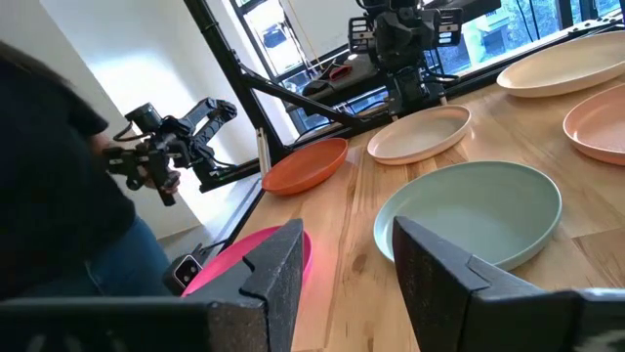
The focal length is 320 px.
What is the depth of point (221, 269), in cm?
46.4
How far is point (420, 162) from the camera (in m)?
0.50
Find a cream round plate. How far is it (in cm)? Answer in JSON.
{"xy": [422, 135], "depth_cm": 58.3}
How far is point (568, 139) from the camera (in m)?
0.36
